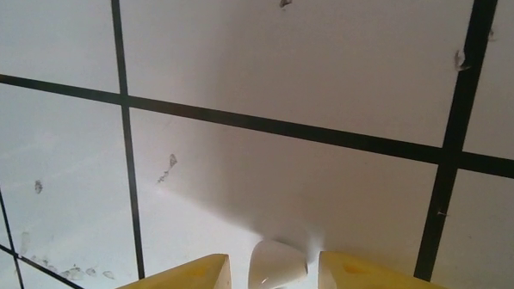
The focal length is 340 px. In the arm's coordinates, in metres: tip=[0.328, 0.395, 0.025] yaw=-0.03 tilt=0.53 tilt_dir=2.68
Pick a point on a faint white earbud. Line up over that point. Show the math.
Faint white earbud: pixel (277, 265)
Spot straight below the gripper: (275, 268)
Error right in the image ≈ 0.001 m
Error up in the image ≈ 0.000 m
Image right, in the arm's axes = (cos(yaw), sin(yaw)) = (cos(-0.03), sin(-0.03)) = (1.000, -0.030)
Image up, in the arm's axes = (-sin(yaw), cos(yaw)) = (0.030, 1.000)
Move = error right × image right + error up × image up = 0.001 × (1.000, -0.030) + 0.000 × (0.030, 1.000) = (0.001, 0.000) m
Target = tip + move = (0.328, 0.395) + (0.001, 0.000) = (0.329, 0.395) m
Length of the move = √(0.001² + 0.000²) = 0.001 m
Already lined up (within 0.02 m)? 0.001 < 0.02, so yes
